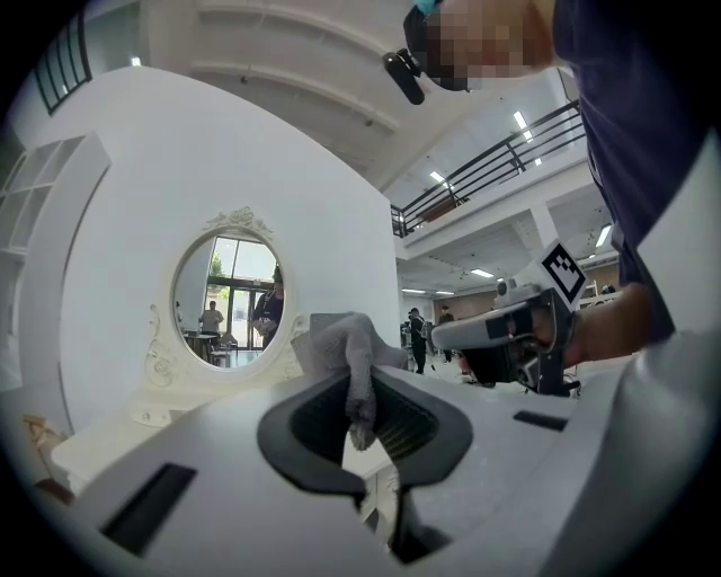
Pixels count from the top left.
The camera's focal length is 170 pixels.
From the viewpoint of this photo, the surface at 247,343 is 0.59 m away.
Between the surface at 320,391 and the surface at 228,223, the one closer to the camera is the surface at 320,391.
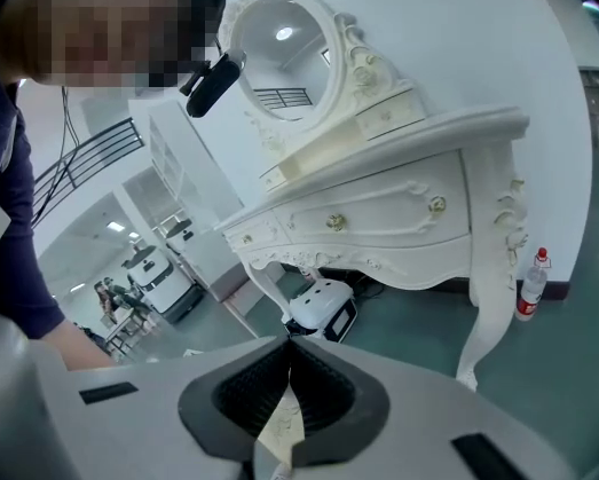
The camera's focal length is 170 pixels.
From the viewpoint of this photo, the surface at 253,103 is 0.68 m away.
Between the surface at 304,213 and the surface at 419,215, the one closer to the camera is the surface at 419,215.
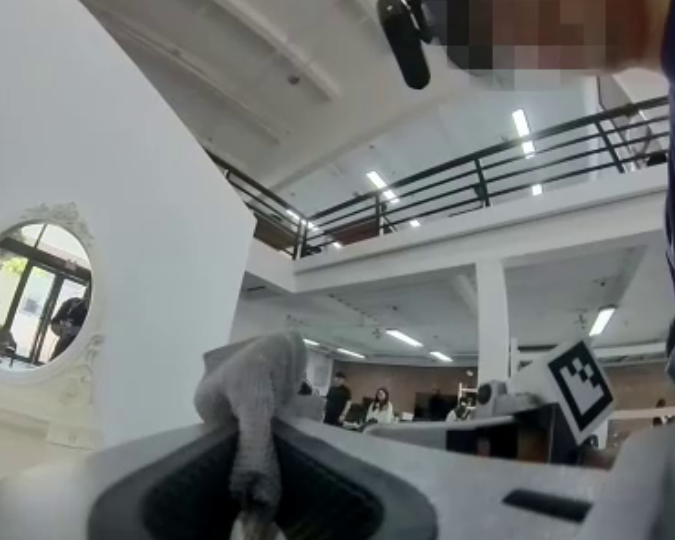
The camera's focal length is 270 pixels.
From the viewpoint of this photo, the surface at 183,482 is 0.06 m away.
